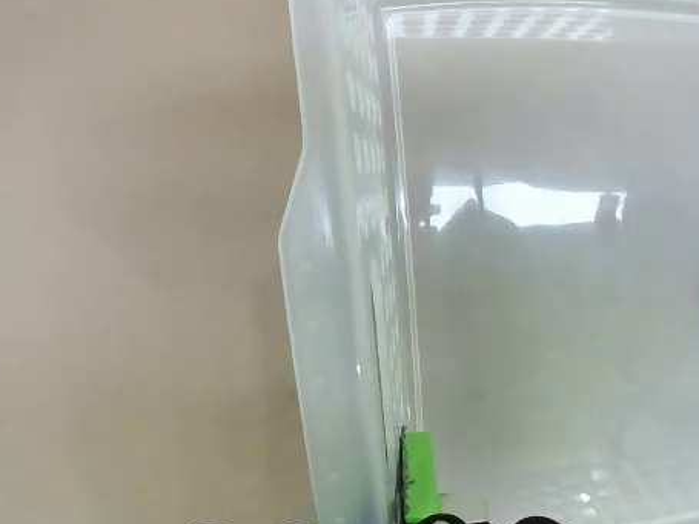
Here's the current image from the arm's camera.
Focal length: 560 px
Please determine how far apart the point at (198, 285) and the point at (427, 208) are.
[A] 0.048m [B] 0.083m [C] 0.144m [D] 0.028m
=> [B]
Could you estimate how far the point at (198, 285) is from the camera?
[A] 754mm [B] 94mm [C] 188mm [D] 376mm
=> [C]
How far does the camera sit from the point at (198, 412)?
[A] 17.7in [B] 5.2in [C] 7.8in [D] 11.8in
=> [C]
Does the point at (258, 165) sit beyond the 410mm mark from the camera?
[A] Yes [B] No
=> [B]
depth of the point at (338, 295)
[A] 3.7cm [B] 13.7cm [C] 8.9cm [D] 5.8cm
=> [C]
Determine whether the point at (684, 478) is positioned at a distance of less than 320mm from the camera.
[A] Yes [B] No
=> [A]
